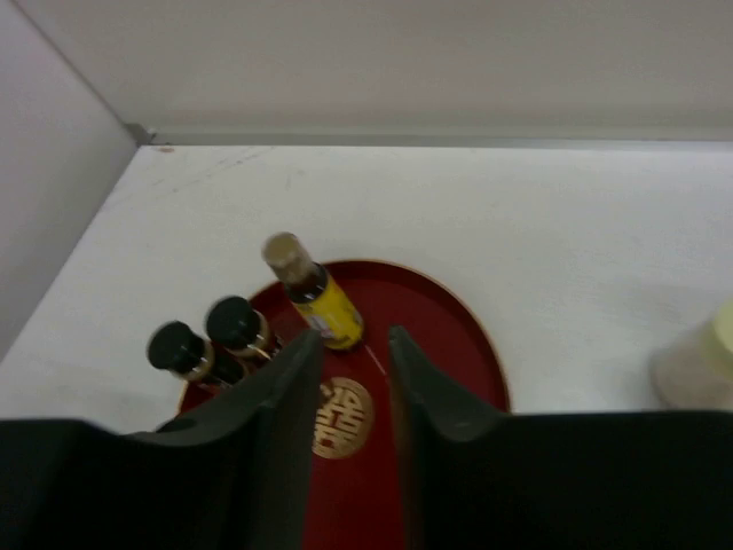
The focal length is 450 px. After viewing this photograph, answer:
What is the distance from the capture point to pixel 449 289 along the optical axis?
17.25 inches

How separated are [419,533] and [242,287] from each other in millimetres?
462

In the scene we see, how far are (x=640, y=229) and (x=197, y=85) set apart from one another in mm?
567

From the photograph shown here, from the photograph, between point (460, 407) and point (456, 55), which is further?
point (456, 55)

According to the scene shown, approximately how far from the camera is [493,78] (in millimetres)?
469

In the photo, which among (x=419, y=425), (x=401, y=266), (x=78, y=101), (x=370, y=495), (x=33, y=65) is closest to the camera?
(x=419, y=425)

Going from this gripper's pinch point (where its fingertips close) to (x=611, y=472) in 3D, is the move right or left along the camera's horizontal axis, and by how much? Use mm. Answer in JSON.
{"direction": "right", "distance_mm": 22}

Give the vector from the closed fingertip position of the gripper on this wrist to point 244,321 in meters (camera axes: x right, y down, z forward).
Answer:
(-0.091, 0.014, 0.201)

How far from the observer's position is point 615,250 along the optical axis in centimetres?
41.3

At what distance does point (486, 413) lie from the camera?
0.078 m

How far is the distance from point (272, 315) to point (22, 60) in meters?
0.501

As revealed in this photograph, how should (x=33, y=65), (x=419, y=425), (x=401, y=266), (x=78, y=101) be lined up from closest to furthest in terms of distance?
(x=419, y=425) → (x=401, y=266) → (x=33, y=65) → (x=78, y=101)

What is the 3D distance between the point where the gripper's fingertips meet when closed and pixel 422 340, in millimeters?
275

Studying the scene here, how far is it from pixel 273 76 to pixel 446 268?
0.327 meters

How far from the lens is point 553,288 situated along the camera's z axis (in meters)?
0.411

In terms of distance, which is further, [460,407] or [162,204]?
[162,204]

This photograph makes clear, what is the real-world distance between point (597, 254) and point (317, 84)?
1.222 feet

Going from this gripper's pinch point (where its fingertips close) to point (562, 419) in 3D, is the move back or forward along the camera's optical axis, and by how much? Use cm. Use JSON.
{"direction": "back", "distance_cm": 11.5}

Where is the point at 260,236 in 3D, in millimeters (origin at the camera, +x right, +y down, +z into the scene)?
(-128, -50, 536)

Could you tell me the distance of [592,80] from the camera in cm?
43.8

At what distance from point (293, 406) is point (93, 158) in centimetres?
76.7

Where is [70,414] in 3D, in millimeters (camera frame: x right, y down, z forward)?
(-323, 146, 482)

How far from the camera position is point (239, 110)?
2.071 ft

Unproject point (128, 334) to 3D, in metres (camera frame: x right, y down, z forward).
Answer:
(-0.277, 0.063, 0.516)

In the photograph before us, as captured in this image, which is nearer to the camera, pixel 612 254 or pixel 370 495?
pixel 370 495

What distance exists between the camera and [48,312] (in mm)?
572

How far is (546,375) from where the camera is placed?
37.5 centimetres
